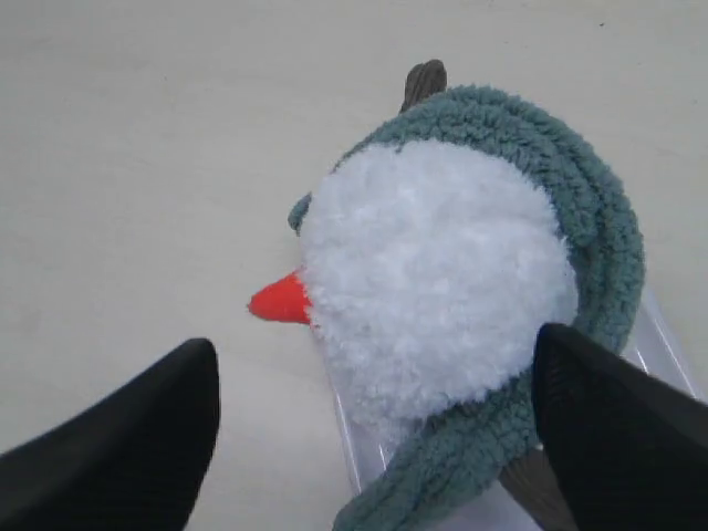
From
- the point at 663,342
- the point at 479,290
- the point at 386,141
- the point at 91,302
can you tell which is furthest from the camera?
the point at 91,302

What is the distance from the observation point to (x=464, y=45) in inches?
17.57

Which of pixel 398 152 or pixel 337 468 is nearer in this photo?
pixel 398 152

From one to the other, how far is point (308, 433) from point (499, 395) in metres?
0.181

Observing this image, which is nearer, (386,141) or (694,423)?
(694,423)

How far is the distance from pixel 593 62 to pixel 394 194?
295 mm

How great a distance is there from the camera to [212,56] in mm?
506

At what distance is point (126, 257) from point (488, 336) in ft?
1.103

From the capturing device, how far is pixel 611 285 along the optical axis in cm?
19.8

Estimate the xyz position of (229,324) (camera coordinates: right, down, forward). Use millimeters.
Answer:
(-88, 59, 389)

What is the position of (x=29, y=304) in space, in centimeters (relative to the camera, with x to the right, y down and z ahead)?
(-25.6, 4.9, 43.6)

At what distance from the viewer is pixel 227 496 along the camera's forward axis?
341mm

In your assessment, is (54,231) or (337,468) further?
(54,231)

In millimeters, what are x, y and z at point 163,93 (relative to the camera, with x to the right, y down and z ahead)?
(-173, -136, 501)

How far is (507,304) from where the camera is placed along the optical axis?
0.184 metres

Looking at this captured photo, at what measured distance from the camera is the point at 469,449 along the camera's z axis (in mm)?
200

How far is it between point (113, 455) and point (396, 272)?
0.126m

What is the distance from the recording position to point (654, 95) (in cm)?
39.0

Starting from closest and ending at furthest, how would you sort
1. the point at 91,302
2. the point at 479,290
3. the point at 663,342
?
the point at 479,290, the point at 663,342, the point at 91,302

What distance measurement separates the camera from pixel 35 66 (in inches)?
21.95

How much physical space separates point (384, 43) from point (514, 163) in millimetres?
303

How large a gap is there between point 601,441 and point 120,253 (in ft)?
1.360

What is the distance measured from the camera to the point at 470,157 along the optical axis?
200 mm
